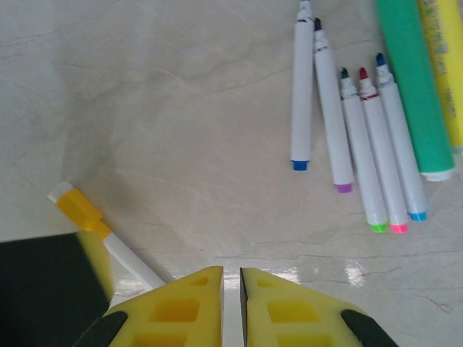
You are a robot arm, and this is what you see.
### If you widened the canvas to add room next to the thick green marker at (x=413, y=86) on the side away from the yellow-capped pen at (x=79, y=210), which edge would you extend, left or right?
Right

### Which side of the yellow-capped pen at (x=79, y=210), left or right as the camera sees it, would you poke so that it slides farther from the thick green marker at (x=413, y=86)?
Right

